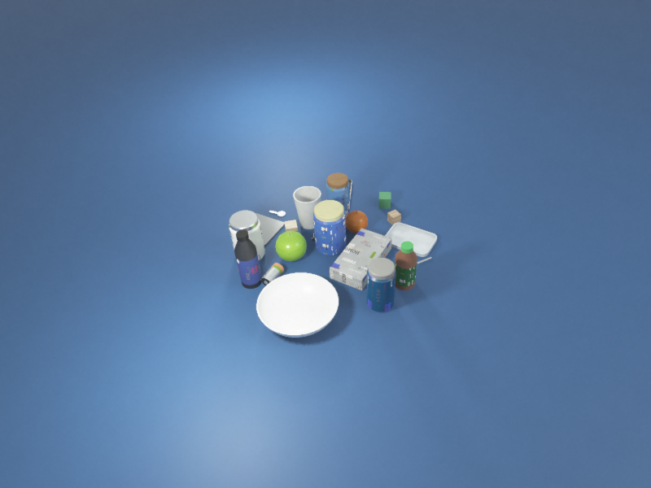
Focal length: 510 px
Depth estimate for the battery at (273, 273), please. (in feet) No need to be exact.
4 ft.
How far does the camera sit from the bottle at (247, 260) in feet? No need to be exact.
4 ft.
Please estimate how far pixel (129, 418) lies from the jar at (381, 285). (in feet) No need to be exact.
2 ft.
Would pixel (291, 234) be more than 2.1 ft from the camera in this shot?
Yep.
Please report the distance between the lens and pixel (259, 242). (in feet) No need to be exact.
4 ft.
